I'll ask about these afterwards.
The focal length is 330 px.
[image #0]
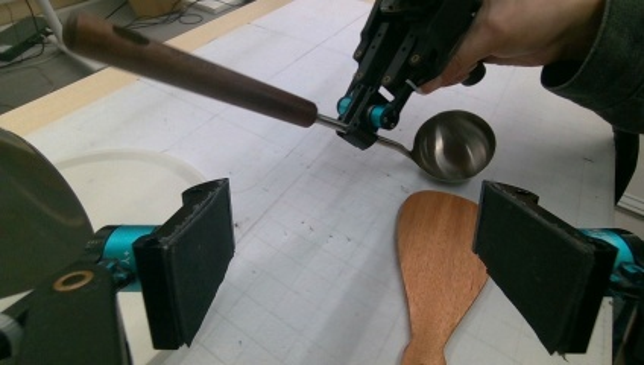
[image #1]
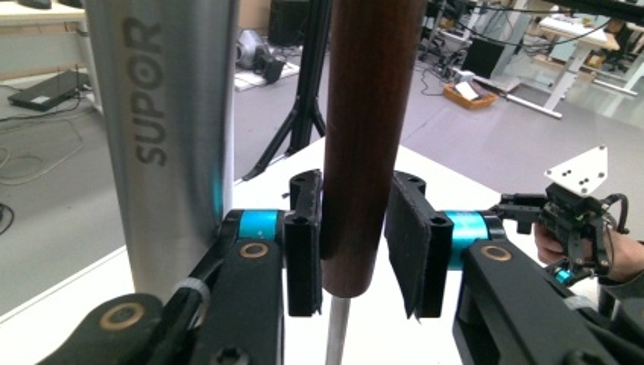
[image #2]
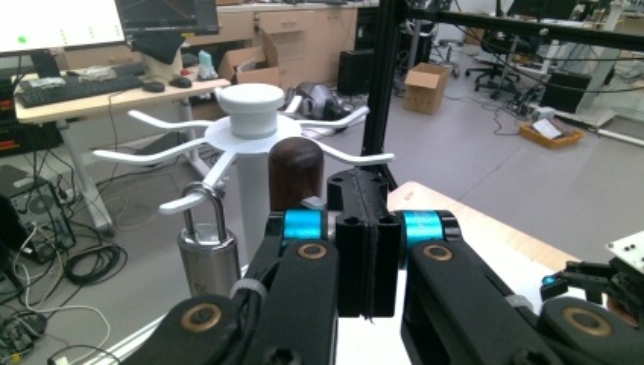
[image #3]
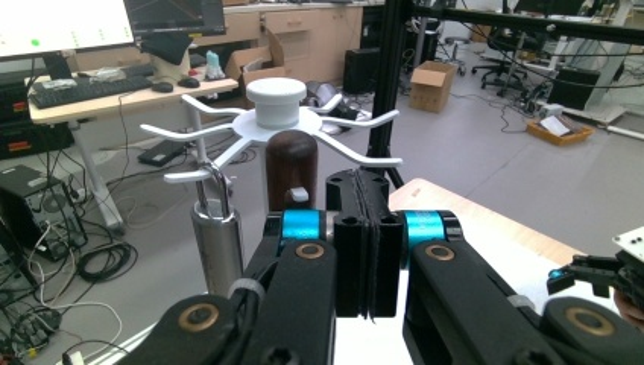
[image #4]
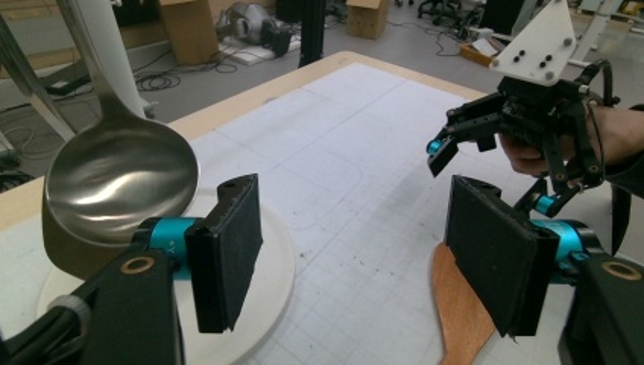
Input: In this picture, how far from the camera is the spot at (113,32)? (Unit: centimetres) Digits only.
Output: 17.0
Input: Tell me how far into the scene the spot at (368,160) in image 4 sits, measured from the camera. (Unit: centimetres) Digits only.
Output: 45.7
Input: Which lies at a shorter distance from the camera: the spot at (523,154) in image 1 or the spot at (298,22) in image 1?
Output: spot at (523,154) in image 1
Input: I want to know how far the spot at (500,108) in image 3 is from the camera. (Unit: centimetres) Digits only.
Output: 325.7
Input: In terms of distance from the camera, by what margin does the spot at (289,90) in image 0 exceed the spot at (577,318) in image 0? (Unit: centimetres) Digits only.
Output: 32.6
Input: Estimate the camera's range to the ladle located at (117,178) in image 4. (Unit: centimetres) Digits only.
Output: 16.6
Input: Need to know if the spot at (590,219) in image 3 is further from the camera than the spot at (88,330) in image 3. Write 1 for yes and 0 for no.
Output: 1
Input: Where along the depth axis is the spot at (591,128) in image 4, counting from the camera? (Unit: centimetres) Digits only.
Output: 30.2
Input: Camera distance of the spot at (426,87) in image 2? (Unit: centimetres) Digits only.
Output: 296.8
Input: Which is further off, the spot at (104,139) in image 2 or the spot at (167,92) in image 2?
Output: spot at (104,139) in image 2
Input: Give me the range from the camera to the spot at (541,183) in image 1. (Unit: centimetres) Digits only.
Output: 208.1
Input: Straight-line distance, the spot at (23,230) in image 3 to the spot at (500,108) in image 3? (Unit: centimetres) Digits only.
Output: 366.0
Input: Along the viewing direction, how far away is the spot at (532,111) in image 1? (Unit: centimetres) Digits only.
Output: 305.7
